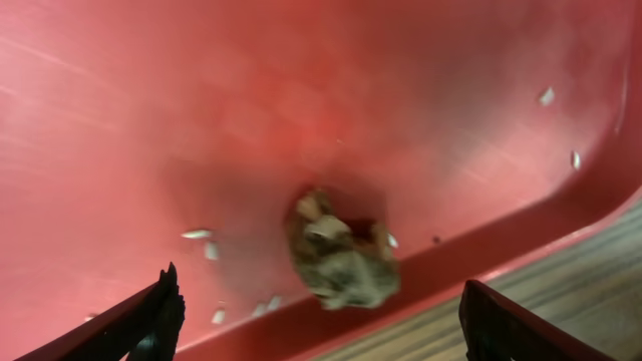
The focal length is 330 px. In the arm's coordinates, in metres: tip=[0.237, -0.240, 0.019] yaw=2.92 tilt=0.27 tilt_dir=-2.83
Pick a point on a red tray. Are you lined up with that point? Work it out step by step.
Red tray: at (201, 110)
Where the gripper would land: (311, 278)
Offset right in the image ~ -0.031 m
Offset up in the image ~ 0.050 m
Image right, in the arm's axes = (cos(yaw), sin(yaw)) = (cos(2.92), sin(2.92)) = (-0.976, 0.220)
Image up, in the arm's axes = (-sin(yaw), cos(yaw)) = (-0.220, -0.976)
Move = offset right * image right + offset up * image up = -0.031 * (-0.976, 0.220) + 0.050 * (-0.220, -0.976) = (0.019, -0.056) m
New position = tip + move = (0.237, -0.240) + (0.019, -0.056) = (0.256, -0.296) m
Length of the move = sqrt(0.019**2 + (-0.056)**2) = 0.059 m
Lined up (within 0.02 m)? 0.059 >= 0.02, so no
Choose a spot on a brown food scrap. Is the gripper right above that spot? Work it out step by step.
Brown food scrap: at (341, 255)
Where the gripper would land: (311, 278)
Offset right in the image ~ 0.009 m
Offset up in the image ~ 0.008 m
Image right, in the arm's axes = (cos(yaw), sin(yaw)) = (cos(2.92), sin(2.92)) = (-0.976, 0.220)
Image up, in the arm's axes = (-sin(yaw), cos(yaw)) = (-0.220, -0.976)
Move = offset right * image right + offset up * image up = 0.009 * (-0.976, 0.220) + 0.008 * (-0.220, -0.976) = (-0.011, -0.006) m
New position = tip + move = (0.237, -0.240) + (-0.011, -0.006) = (0.226, -0.246) m
Length of the move = sqrt((-0.011)**2 + (-0.006)**2) = 0.013 m
Lined up (within 0.02 m)? 0.013 < 0.02, so yes
